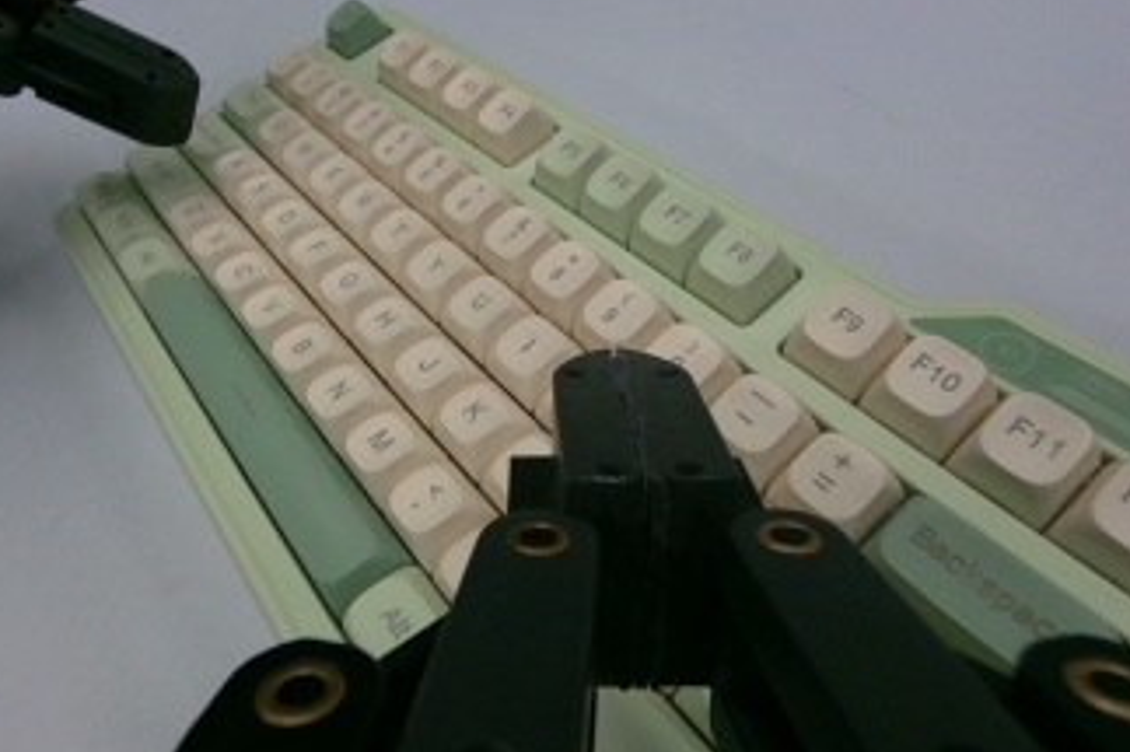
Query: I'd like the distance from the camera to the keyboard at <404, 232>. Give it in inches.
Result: I'd estimate 7.8 inches.
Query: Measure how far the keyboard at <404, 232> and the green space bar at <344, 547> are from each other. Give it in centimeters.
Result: Looks like 8.6 centimeters.
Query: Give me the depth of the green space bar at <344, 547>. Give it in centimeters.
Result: It's about 14.8 centimeters away.
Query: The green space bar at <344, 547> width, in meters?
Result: It measures about 0.018 meters.
